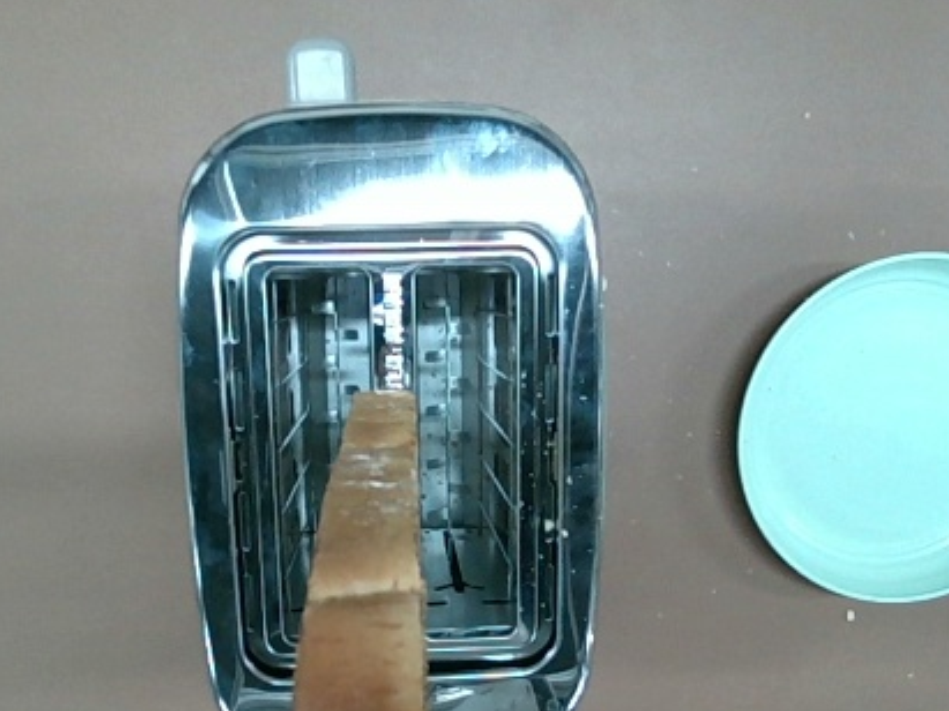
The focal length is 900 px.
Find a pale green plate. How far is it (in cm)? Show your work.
Location: (915, 405)
Opposite edges: (912, 255), (912, 599)
Apparent span = 599 − 255 = 344 px
Actual span ≈ 19.7 cm
Distance from the camera = focal length × actual span ÷ apparent span = 900 × 19.7 ÷ 344 = 51.5 cm
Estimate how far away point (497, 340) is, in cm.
32.6
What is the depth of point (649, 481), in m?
0.518
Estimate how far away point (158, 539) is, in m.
0.509
